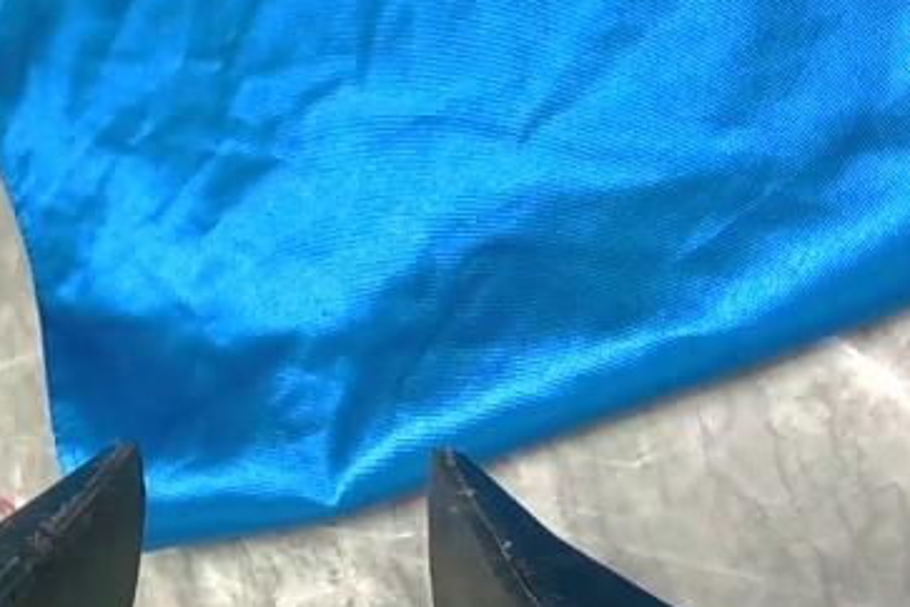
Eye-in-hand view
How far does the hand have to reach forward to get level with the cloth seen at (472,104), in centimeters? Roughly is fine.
12 centimeters

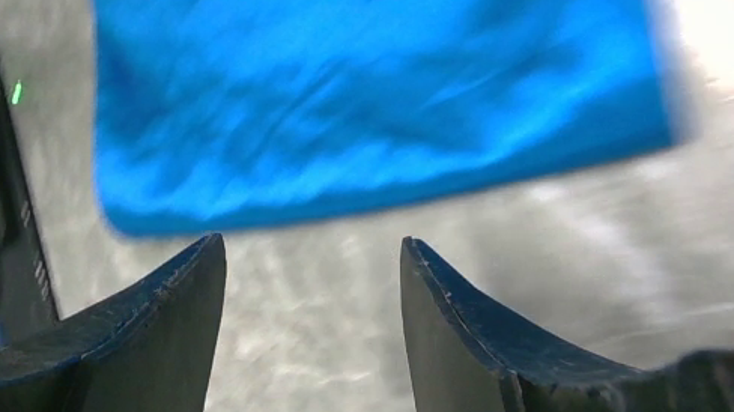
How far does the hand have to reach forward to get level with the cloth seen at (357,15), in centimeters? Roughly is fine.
12 centimeters

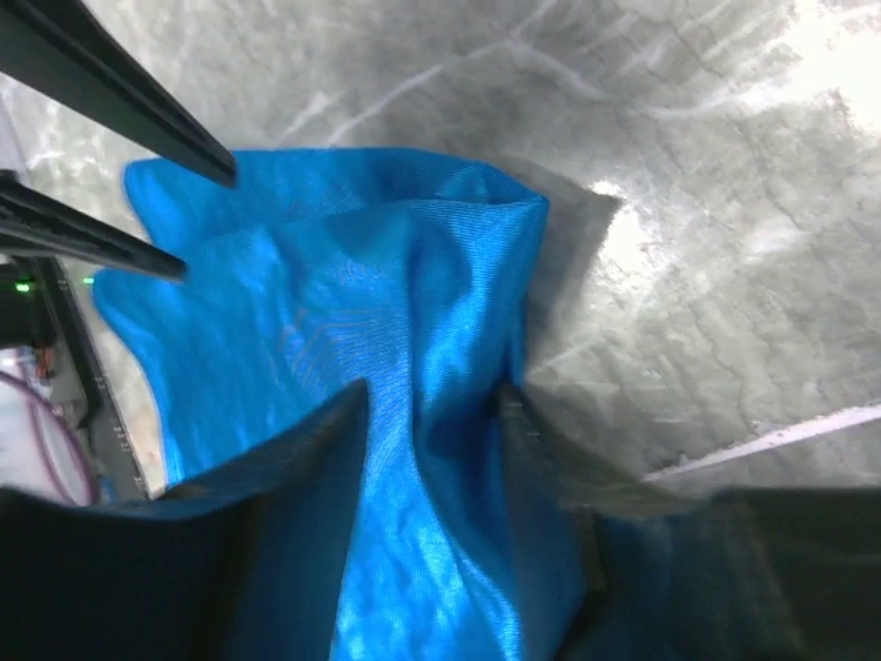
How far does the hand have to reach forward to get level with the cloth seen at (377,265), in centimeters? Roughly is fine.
4 centimeters

